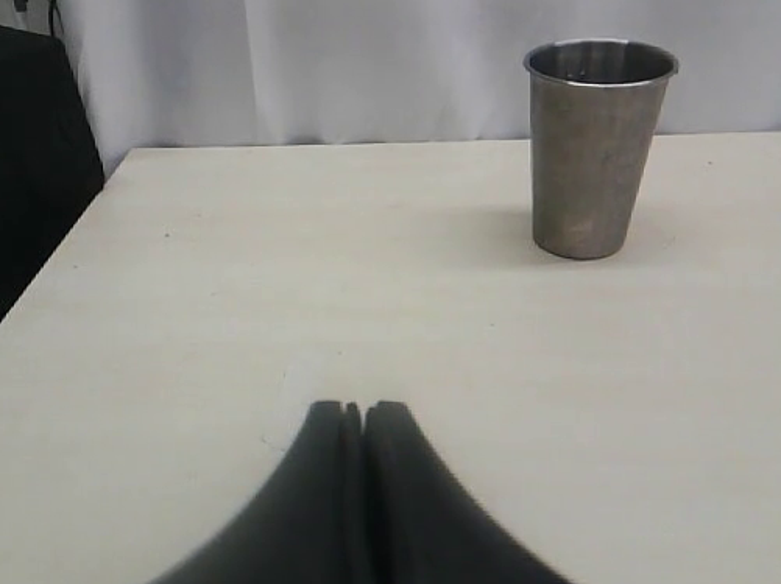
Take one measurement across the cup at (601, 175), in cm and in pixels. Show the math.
Physical size ≈ 14.0 cm
Endpoints: (601, 39), (601, 257)
Apparent size = 257 − 39 = 218 px
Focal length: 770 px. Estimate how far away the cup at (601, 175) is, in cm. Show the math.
Depth = focal length × physical size / apparent size = 770 × 14.0 / 218 = 49.4 cm
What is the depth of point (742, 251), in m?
0.508
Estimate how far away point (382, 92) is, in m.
0.662
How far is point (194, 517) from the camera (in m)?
0.344
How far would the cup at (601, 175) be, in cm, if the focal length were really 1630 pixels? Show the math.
Depth = focal length × physical size / apparent size = 1630 × 14.0 / 218 = 104.7 cm
